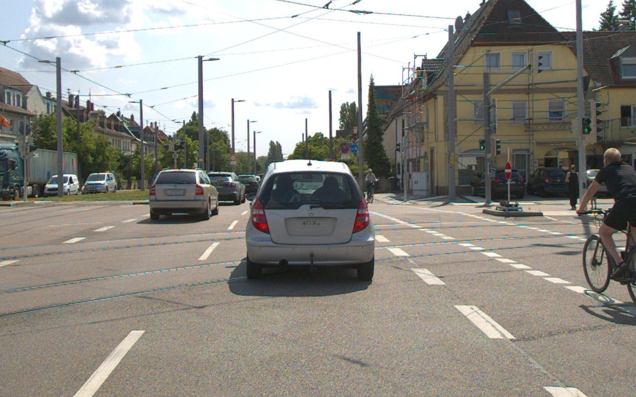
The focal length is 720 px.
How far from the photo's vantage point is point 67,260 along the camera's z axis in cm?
1200

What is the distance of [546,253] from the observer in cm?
1328

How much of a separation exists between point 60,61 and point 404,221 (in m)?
32.8

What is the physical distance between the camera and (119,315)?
24.1 feet

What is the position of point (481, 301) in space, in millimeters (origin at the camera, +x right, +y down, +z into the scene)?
(1912, 1143, 8535)

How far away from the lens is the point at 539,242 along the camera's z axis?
14.9 m

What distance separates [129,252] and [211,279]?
4.05 meters

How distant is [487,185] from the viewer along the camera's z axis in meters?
37.0

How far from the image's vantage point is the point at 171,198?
790 inches

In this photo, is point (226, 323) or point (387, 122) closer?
point (226, 323)

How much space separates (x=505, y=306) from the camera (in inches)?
323

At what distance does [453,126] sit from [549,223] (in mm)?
19631

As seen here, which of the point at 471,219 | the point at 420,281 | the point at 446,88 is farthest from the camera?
the point at 446,88

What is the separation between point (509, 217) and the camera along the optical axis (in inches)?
891

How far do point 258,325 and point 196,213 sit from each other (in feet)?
44.7

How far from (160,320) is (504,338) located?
10.8ft

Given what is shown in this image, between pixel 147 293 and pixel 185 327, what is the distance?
1907mm

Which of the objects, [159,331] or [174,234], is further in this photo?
[174,234]

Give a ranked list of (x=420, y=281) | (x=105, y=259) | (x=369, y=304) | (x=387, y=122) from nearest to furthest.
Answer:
(x=369, y=304) < (x=420, y=281) < (x=105, y=259) < (x=387, y=122)

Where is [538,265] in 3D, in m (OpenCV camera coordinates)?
(3.49, 1.01, 11.59)

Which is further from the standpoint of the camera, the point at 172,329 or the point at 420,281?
the point at 420,281

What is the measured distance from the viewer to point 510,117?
44787 millimetres

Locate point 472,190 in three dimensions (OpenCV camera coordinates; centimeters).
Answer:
(900, -44, 4222)
